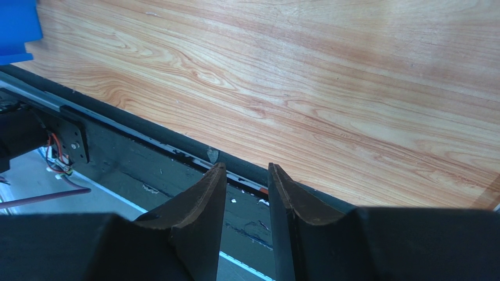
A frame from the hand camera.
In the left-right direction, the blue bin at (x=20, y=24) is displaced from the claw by 260 mm left.
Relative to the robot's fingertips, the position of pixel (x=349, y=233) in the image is lower.
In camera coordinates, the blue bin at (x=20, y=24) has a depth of 287 mm.
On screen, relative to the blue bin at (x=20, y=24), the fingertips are lower.
